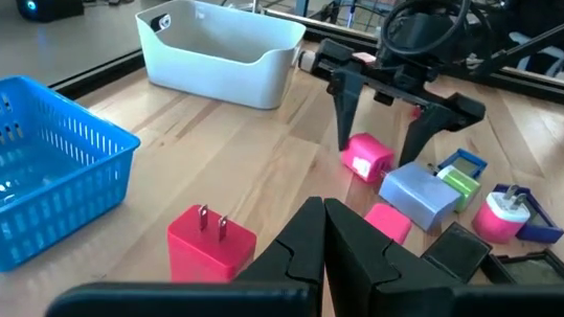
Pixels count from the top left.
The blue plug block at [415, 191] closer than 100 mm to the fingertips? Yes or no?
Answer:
no
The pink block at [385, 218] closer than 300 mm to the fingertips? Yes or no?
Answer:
yes
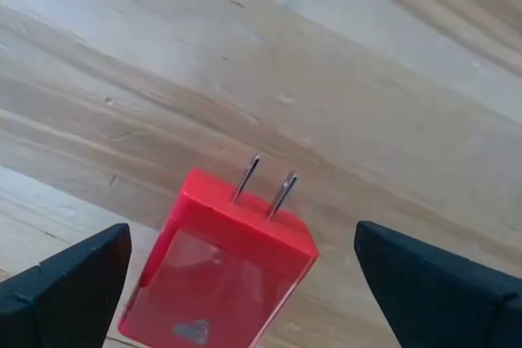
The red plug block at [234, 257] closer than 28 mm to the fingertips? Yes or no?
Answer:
yes
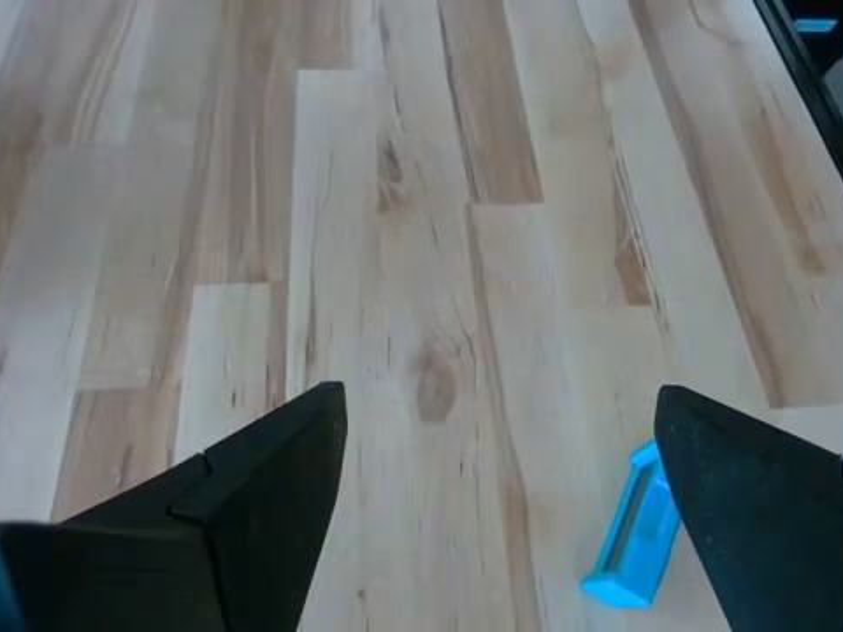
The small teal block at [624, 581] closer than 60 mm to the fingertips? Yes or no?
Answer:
no
